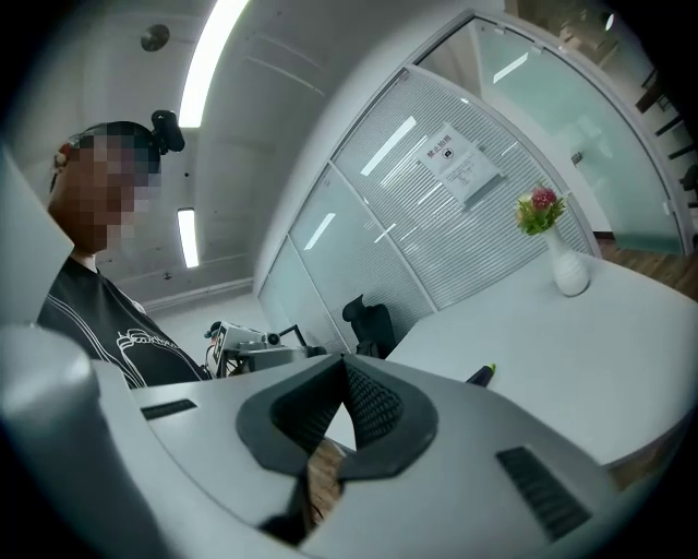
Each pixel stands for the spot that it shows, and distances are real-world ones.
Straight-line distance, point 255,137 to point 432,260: 2.82 m.
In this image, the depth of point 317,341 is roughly 2.23 m.
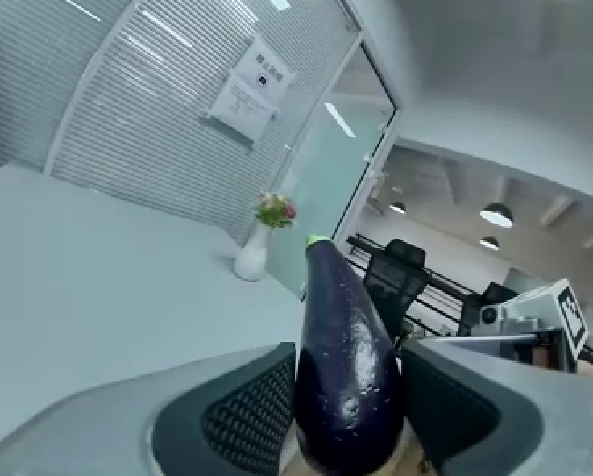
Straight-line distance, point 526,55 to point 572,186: 1.58 m.
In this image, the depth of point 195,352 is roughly 0.43 m.
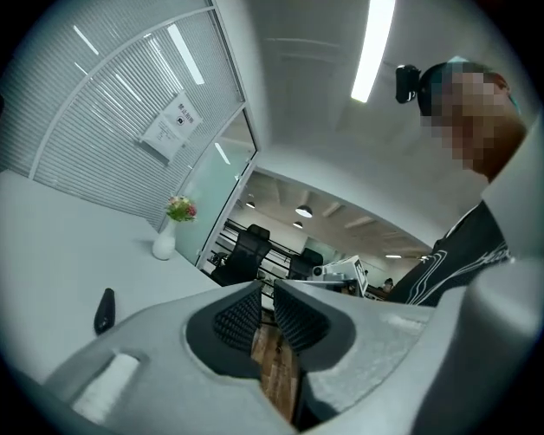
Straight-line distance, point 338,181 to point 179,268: 2.42 m.
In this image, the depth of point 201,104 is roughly 0.86 m.
